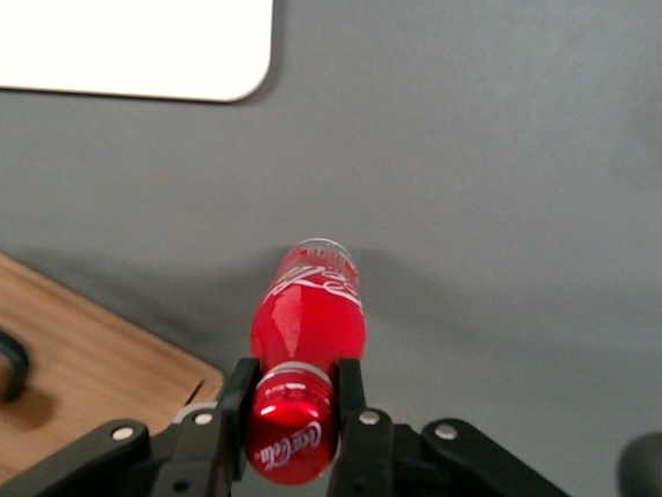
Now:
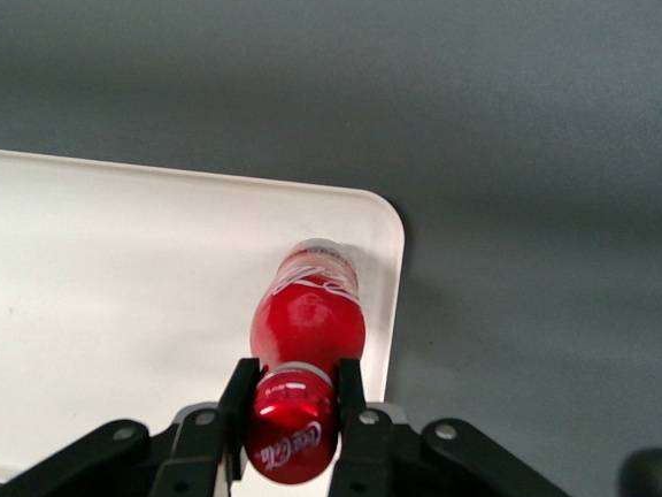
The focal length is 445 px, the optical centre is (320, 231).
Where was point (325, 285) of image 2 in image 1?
moved
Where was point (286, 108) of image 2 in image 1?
out of view
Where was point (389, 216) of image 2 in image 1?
out of view
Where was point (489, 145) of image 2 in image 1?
out of view
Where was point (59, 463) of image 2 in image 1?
on the gripper
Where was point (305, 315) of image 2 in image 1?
moved
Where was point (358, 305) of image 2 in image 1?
moved
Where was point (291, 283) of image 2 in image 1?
moved
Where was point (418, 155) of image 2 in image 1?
out of view
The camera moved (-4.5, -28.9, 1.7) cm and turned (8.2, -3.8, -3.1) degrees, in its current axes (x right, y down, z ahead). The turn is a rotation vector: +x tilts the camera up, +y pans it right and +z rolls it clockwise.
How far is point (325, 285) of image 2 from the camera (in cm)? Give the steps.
Match in image 1: it moved, so can't triangulate
Depth by eye ≈ 19.7 cm
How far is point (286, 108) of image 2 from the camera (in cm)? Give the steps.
Match in image 1: out of view, so can't triangulate
Depth by eye ≈ 32.5 cm
